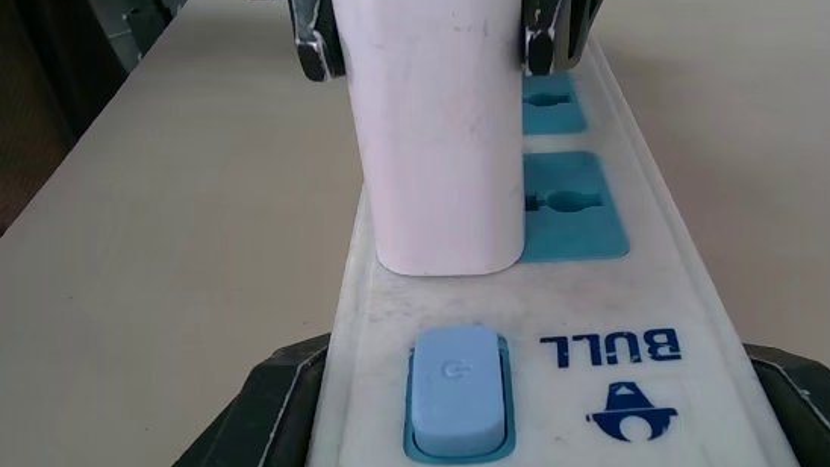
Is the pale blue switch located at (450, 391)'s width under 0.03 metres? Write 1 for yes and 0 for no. 1
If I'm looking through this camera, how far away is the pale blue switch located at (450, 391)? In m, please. ~0.071 metres
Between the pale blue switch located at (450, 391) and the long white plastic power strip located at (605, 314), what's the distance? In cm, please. ~2.7 centimetres
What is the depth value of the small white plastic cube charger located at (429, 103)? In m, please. ~0.075 metres
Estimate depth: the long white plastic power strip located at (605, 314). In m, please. ~0.085 metres
